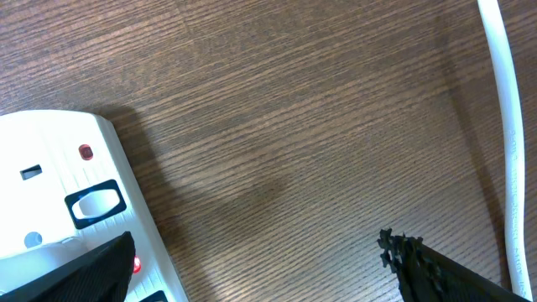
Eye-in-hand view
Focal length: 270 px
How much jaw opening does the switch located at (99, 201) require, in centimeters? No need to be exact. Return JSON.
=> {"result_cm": 1}
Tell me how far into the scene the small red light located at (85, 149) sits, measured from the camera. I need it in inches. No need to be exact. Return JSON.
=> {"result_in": 5}
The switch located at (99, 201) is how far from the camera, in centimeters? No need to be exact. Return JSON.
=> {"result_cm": 12}
